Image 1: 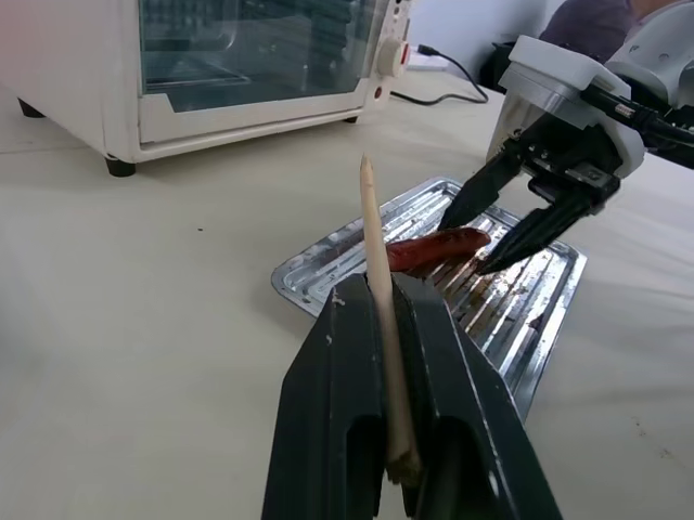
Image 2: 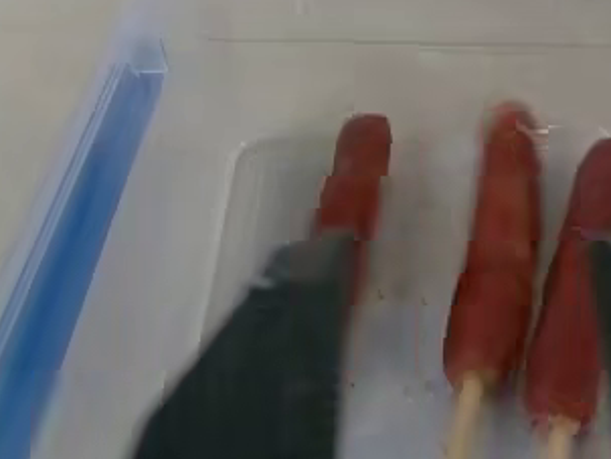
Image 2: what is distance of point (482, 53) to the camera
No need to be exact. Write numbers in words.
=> twenty-seven centimetres
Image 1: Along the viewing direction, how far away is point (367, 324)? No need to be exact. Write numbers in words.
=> seven centimetres
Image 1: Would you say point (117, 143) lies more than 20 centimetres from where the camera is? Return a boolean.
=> true
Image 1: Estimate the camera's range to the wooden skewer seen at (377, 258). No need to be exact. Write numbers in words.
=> ten centimetres
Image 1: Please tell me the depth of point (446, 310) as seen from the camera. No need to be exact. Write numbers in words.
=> seven centimetres
